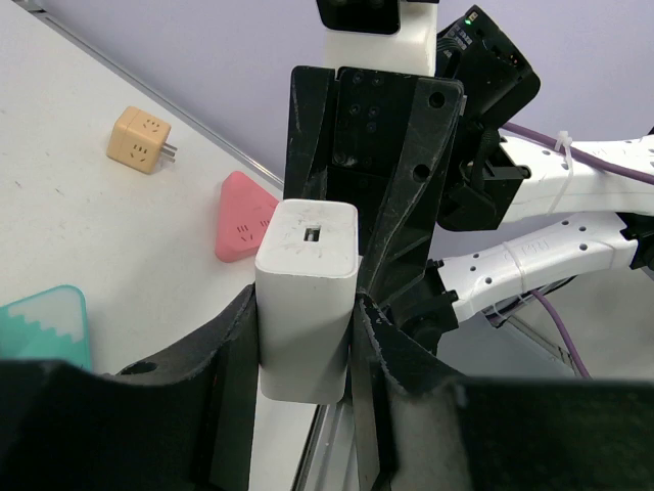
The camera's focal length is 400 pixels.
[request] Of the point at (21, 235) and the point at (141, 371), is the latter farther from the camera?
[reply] no
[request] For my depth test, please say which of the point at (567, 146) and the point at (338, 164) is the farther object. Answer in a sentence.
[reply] My answer is the point at (567, 146).
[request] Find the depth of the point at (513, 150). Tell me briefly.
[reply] Roughly 13.0in from the viewpoint.
